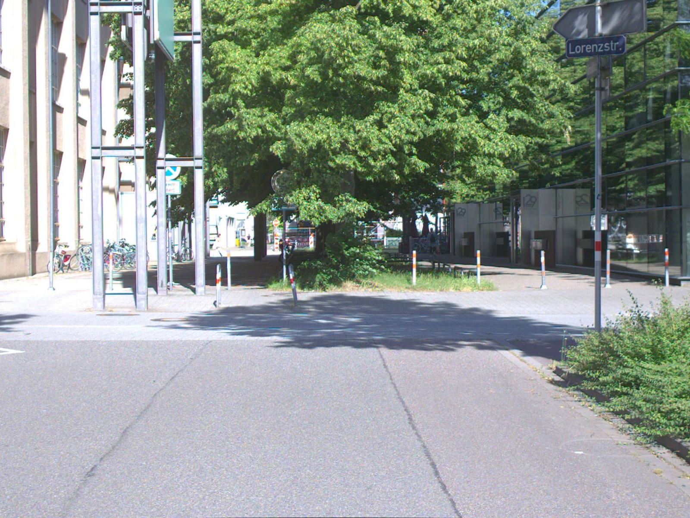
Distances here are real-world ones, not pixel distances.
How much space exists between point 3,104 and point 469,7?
15554 millimetres

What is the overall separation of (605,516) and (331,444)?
287 centimetres

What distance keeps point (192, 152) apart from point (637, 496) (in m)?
29.2

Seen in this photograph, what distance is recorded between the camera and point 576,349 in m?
17.0

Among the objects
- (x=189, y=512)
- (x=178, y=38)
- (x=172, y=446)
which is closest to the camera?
(x=189, y=512)

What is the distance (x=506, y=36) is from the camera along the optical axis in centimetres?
3413

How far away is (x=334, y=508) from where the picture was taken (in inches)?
317

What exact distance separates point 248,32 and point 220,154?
3.13m

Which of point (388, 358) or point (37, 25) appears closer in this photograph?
point (388, 358)

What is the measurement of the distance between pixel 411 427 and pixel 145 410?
2.35m

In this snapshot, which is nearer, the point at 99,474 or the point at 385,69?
the point at 99,474

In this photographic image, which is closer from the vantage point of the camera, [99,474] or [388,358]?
[99,474]

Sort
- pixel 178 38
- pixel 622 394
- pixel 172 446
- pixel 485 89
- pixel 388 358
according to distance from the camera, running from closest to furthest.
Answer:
pixel 172 446 → pixel 622 394 → pixel 388 358 → pixel 178 38 → pixel 485 89

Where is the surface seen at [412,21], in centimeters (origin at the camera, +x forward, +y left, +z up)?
(3063, -140, 489)

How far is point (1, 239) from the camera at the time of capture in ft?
136

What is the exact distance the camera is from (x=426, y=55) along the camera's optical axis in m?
32.9

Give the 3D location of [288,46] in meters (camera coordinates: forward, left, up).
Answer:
(32.68, 1.24, 4.67)

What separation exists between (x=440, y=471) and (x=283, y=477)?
99 centimetres

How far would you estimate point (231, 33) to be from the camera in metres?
35.0

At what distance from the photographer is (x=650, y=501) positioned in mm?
8327

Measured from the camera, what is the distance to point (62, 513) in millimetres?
8025

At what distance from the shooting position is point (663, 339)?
11972mm

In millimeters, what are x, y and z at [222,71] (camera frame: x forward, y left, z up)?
(34873, 2893, 4408)
